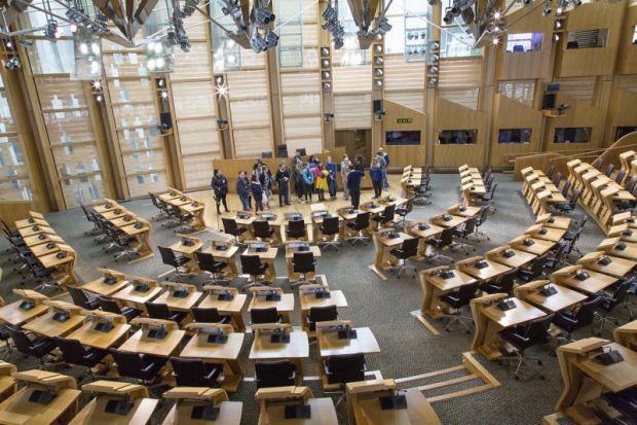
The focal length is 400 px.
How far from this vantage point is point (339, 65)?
19.1m

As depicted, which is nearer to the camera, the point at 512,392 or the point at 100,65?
the point at 512,392

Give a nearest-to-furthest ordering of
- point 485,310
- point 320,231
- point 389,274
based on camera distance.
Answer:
1. point 485,310
2. point 389,274
3. point 320,231

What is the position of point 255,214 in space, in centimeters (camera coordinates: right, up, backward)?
(-192, -6, -1216)

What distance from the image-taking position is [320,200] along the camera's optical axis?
52.1 ft

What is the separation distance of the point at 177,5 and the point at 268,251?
589cm

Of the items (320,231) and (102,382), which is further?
(320,231)

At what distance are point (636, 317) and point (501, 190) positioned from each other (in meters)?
9.36

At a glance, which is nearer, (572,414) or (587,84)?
(572,414)

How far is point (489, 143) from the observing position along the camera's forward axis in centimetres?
1933

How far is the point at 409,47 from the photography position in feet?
57.3

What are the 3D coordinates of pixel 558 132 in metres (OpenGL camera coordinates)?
(11.26, 3.76, -18.77)

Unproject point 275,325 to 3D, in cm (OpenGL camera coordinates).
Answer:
(-63, -166, -589)

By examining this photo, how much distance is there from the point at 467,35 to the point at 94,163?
54.9 ft

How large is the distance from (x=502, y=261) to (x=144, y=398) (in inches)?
267

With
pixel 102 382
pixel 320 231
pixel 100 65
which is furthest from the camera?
pixel 100 65

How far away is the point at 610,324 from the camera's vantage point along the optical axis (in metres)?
7.17

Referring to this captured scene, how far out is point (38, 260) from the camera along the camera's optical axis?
9875 mm

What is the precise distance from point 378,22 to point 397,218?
6016mm

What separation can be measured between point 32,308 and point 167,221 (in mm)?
7083

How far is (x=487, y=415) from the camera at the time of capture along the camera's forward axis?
5.16m

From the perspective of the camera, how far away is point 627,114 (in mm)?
17688

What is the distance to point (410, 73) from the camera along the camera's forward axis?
19.2 meters
